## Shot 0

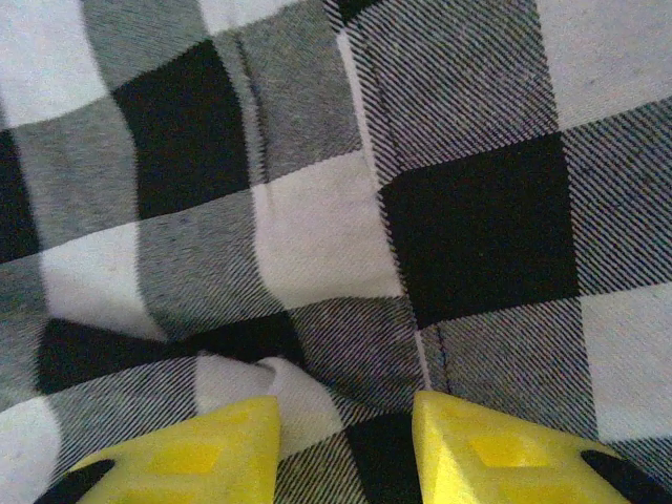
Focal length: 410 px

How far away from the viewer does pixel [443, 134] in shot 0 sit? 0.099 metres
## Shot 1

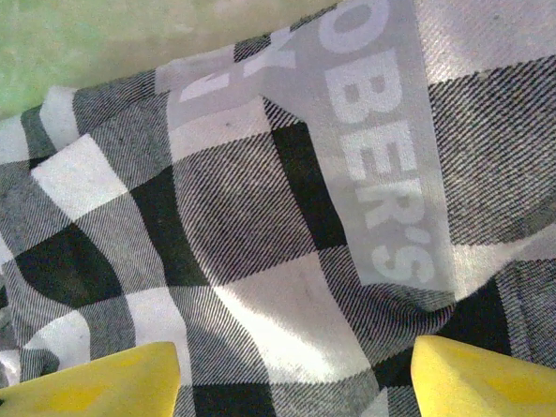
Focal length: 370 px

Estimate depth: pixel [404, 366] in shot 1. 0.117 metres
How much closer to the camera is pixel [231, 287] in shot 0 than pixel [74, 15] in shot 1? 0.064 metres
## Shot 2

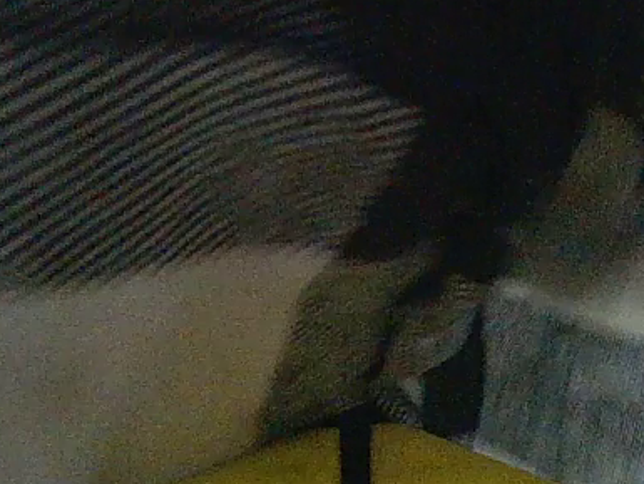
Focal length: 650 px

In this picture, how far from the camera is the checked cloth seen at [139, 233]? 0.060 metres
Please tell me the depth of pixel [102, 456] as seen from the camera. 0.070 metres
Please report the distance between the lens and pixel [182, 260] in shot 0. 0.118 metres
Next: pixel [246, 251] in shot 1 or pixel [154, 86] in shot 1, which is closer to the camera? pixel [246, 251] in shot 1
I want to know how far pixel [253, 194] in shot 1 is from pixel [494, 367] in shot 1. 0.071 metres
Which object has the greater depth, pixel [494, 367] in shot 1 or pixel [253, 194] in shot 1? pixel [253, 194] in shot 1
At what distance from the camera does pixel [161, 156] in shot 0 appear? 0.120 metres
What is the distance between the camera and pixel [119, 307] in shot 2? 0.063 metres
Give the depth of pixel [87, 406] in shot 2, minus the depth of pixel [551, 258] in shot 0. -0.031 metres
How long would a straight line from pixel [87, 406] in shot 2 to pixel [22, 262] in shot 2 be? 0.018 metres
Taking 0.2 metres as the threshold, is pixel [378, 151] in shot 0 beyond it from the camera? no
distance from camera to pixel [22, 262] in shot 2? 0.056 metres
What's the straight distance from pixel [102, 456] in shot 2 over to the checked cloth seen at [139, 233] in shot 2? 0.025 metres
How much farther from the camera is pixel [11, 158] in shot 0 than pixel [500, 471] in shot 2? 0.057 metres
